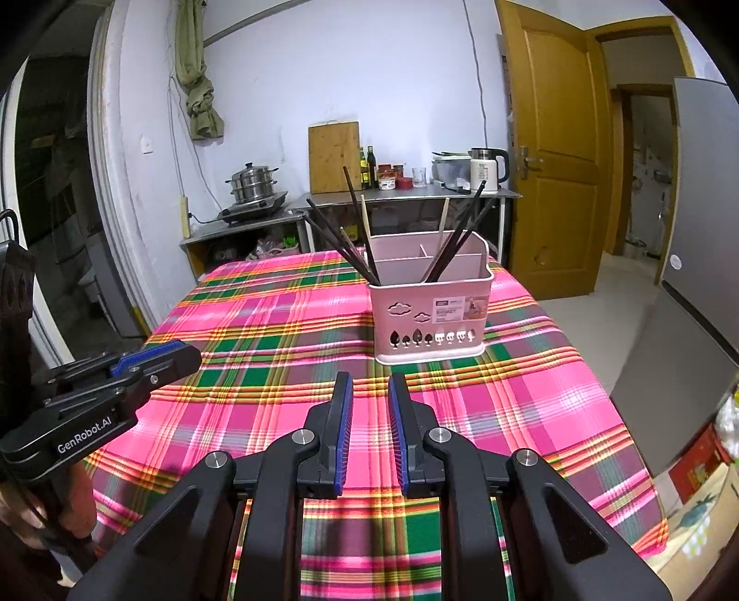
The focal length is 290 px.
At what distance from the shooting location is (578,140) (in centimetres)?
111.6

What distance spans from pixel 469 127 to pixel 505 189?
0.513 meters

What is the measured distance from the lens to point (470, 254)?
33.8cm

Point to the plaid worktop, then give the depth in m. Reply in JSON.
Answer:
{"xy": [258, 333], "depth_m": 0.455}

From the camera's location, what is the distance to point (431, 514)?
7.61 inches

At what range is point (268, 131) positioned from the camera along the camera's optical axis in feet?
4.817

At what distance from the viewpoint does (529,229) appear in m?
1.424

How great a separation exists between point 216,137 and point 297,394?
189.8 centimetres

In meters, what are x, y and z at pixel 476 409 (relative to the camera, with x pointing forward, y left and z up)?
(0.285, -0.120, -0.109)

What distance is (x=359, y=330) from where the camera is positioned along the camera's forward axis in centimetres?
43.1

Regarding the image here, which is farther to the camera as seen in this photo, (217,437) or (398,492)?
(217,437)

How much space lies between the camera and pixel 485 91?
1.300 meters

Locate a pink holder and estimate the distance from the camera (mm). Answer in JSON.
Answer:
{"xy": [432, 314], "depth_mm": 328}

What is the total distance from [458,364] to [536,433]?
0.445 feet

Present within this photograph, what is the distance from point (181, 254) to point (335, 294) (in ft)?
4.272

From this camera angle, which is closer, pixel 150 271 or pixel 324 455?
pixel 324 455

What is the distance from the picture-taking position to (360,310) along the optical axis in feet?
1.571

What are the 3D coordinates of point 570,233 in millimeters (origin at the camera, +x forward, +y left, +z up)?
(1436, -1301, 499)

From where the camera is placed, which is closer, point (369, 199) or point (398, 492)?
point (398, 492)
